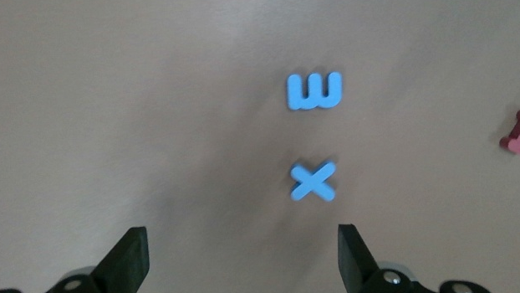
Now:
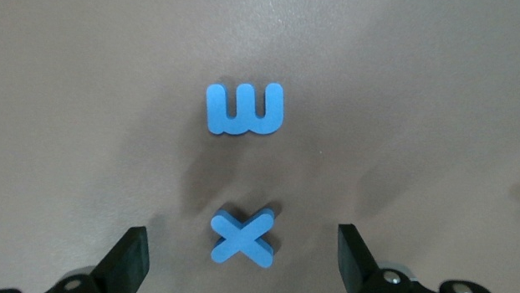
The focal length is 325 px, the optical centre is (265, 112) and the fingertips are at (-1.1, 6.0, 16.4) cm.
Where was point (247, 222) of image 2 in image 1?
[317, 170]
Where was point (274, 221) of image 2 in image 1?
[335, 168]
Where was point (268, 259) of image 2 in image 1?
[331, 195]
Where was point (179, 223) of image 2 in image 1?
[267, 174]
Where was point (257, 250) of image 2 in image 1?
[323, 189]
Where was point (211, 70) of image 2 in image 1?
[289, 64]
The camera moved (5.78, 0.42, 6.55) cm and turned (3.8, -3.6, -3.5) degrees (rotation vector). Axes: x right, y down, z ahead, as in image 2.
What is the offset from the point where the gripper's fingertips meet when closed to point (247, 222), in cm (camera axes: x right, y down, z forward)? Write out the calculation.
Match in image 1: (317, 170)
Lens distortion: small
Without the rotation = (317, 170) rotated by (-3.8, 3.6, 3.5) degrees = (335, 197)
Disparity in x = 335 - 247 = 88 px
Pixels from centre = 335 - 265 = 70 px
Depth = (focal length * move right - pixels from centre * move ahead) / disparity = (325 * 5.78 - 70 * 6.55) / 88 = (1878.5 - 458.5) / 88 = 1420 / 88 = 16.1 cm
Right of the camera = (x - centre x) * depth / focal length = (247 - 265) * 16.1 / 325 = -0.9 cm
Down from the camera = (y - centre y) * depth / focal length = (222 - 112) * 16.1 / 325 = 5.4 cm
Offset = (right, down, depth) - fingertips = (-0.9, 5.4, 16.1) - (-1.1, 6.0, 16.4) = (0.2, -0.6, -0.3) cm
Between the fingers? yes
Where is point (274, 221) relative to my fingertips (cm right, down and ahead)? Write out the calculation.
Match in image 1: (335, 168)
Lens distortion: small
Without the rotation = (335, 168) rotated by (-3.8, 3.6, 3.5) degrees = (354, 196)
Disparity in x = 354 - 274 = 80 px
Pixels from centre = 354 - 265 = 89 px
Depth = (focal length * move right - pixels from centre * move ahead) / disparity = (325 * 5.78 - 89 * 6.55) / 80 = (1878.5 - 582.95) / 80 = 1295.55 / 80 = 16.2 cm
Right of the camera = (x - centre x) * depth / focal length = (274 - 265) * 16.2 / 325 = 0.4 cm
Down from the camera = (y - centre y) * depth / focal length = (221 - 112) * 16.2 / 325 = 5.4 cm
Offset = (right, down, depth) - fingertips = (0.4, 5.4, 16.2) - (-1.1, 6.0, 16.4) = (1.5, -0.6, -0.2) cm
Between the fingers? yes
